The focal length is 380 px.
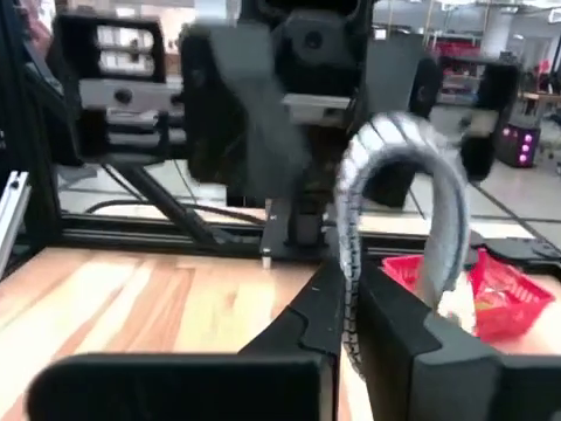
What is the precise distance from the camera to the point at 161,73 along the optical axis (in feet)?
0.511

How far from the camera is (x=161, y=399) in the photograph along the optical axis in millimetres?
38

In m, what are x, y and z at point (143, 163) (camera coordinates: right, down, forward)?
(-0.059, -0.020, 0.169)

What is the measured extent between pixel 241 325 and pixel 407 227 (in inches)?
13.99

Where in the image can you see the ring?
(399, 186)

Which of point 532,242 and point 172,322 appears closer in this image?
point 172,322

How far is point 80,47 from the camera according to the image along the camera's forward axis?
0.489 feet

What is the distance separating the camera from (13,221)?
49.3cm

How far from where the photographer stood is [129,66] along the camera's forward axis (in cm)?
15.4

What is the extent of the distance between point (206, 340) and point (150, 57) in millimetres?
304

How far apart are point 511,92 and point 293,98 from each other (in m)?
0.093

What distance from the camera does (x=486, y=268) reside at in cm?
39.7

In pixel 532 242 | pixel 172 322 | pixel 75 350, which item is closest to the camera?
pixel 75 350

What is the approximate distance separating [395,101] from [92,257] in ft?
1.659

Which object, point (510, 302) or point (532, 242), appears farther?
point (532, 242)

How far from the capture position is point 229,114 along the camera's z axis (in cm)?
14.2

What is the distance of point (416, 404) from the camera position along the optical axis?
0.056 meters

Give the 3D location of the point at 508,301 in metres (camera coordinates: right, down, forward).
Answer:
(0.249, 0.099, 0.392)
